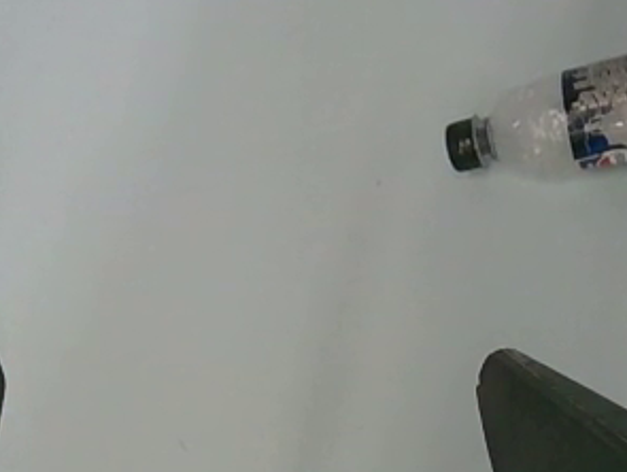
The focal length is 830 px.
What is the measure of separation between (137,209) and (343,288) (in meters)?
0.188

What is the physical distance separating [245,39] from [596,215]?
0.994ft

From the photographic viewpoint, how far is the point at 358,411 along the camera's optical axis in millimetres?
491

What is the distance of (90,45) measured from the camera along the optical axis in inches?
28.40

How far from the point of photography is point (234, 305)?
555 millimetres

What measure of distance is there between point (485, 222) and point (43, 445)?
342 millimetres

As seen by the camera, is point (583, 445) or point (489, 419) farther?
point (489, 419)

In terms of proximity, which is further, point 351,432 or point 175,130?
point 175,130

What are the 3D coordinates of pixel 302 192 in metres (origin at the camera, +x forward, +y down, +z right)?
(0.568, -0.029, -0.008)

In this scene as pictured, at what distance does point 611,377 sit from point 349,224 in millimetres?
184

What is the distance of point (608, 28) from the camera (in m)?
0.522

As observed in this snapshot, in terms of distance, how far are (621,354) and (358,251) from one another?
0.167 metres

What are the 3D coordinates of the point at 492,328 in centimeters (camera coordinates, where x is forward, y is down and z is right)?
(47.8, 5.3, 10.0)

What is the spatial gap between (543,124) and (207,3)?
0.328 m

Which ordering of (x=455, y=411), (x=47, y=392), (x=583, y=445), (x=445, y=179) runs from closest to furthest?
1. (x=583, y=445)
2. (x=455, y=411)
3. (x=445, y=179)
4. (x=47, y=392)

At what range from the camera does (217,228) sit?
1.921 ft

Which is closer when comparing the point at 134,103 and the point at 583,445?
the point at 583,445

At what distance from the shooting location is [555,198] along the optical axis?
493 millimetres

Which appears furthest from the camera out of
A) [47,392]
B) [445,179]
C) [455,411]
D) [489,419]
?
[47,392]

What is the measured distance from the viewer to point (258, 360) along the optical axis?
53.1 cm

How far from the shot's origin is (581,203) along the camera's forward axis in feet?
1.592

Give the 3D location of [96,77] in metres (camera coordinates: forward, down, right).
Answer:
(0.701, -0.135, -0.185)

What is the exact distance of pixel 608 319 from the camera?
1.489 feet
